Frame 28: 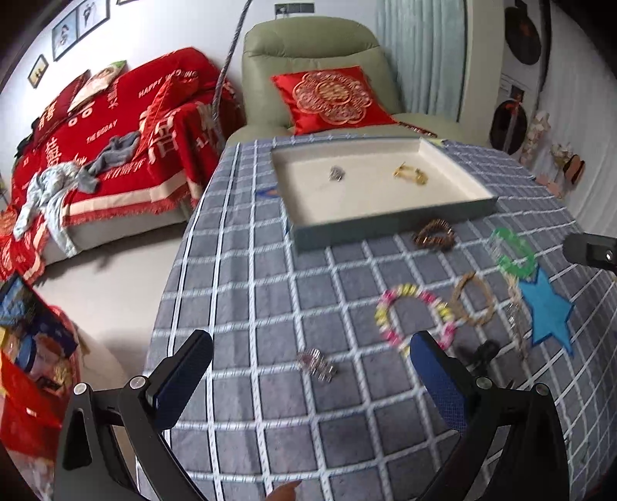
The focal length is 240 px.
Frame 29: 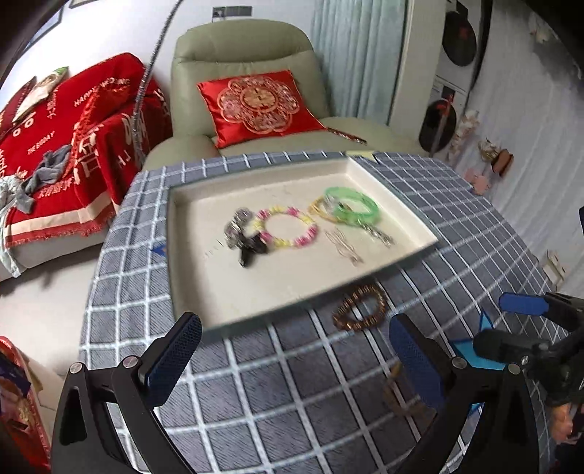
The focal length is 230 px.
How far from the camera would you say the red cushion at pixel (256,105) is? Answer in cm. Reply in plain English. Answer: The depth is 69.5 centimetres.
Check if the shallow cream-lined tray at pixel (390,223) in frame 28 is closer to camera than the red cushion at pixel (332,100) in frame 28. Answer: Yes
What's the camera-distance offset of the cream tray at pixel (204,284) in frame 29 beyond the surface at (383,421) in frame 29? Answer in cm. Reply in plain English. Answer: 7.3 centimetres.
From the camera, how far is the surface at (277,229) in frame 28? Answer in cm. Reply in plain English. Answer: 26.7 centimetres from the camera.
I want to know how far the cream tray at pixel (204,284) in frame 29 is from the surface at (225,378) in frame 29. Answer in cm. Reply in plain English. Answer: I'd say 9.2 centimetres.
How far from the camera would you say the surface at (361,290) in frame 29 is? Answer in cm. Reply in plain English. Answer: 19.8 centimetres or so.
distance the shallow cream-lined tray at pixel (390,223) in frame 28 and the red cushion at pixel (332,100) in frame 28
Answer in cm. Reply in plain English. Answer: roughly 77.7 centimetres
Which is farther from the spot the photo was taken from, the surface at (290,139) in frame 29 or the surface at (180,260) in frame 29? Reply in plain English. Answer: It would be the surface at (290,139) in frame 29.
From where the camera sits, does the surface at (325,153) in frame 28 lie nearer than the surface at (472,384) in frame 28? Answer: No
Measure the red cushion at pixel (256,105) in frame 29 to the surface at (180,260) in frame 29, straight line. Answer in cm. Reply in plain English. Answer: I'd say 72.1 centimetres.
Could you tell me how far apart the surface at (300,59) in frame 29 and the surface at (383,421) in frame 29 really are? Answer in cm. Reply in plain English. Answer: Roughly 130.7 centimetres.
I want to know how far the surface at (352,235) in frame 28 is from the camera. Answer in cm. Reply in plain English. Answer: 23.7 centimetres from the camera.
